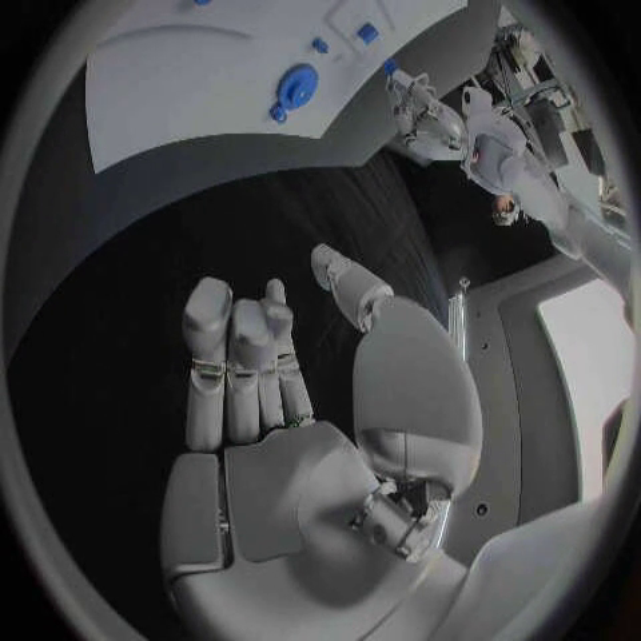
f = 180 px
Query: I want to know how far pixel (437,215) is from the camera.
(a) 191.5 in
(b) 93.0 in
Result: b
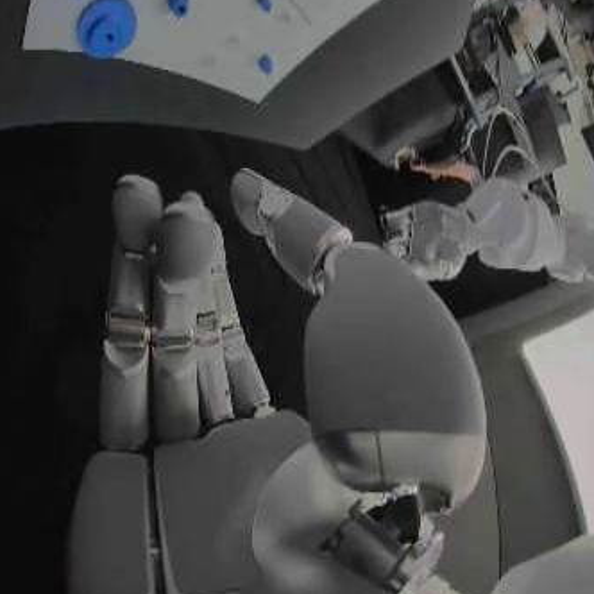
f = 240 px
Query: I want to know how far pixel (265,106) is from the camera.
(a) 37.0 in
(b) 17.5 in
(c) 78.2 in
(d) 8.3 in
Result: b
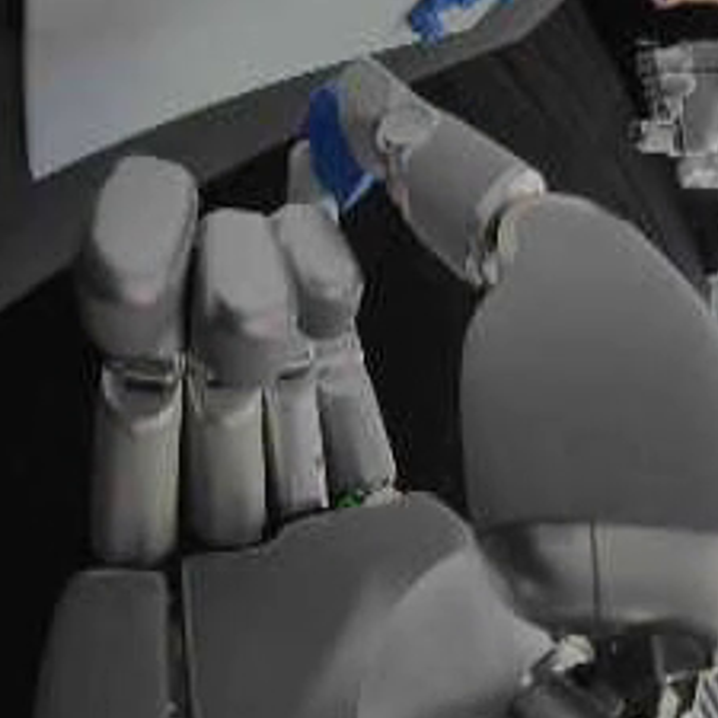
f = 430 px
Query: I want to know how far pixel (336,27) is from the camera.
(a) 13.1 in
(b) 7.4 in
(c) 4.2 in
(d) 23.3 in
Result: b
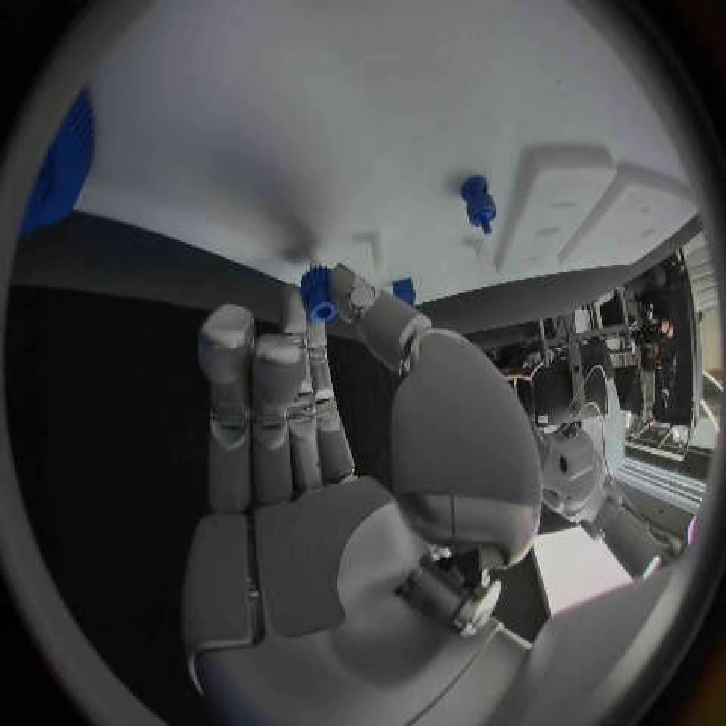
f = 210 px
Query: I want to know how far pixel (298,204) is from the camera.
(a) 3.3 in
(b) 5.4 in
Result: a
